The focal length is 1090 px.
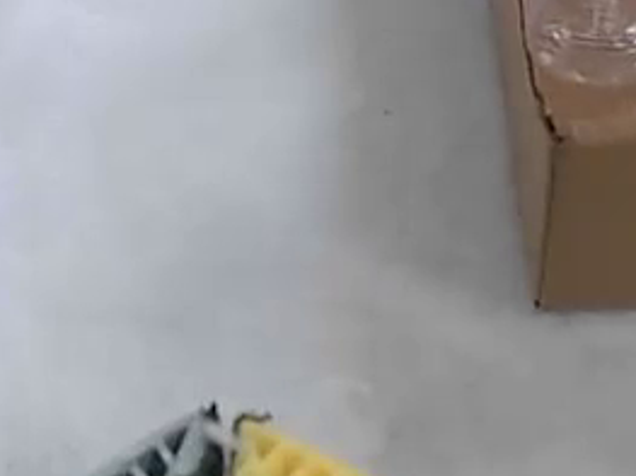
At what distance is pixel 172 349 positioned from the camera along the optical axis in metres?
0.251

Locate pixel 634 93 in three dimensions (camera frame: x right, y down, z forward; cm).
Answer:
(8.1, -3.7, 28.0)

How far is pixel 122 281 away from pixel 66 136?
0.050m

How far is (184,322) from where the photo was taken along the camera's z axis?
0.254 m

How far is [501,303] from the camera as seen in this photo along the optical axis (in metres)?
0.249

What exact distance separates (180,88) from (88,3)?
4.6 centimetres

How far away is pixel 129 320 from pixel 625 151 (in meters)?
0.121

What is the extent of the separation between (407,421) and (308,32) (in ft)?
0.383

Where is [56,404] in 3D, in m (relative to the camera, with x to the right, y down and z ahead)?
(-0.059, 0.038, 0.247)

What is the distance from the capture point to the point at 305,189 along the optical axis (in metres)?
0.270

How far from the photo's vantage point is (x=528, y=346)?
0.797ft

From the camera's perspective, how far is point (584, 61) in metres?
0.277

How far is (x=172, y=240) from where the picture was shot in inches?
10.52

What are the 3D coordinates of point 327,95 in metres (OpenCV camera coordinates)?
(0.003, -0.037, 0.285)

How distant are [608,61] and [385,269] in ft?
0.265

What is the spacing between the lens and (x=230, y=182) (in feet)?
0.900

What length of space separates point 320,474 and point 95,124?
0.619ft

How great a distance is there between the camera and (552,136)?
0.196m
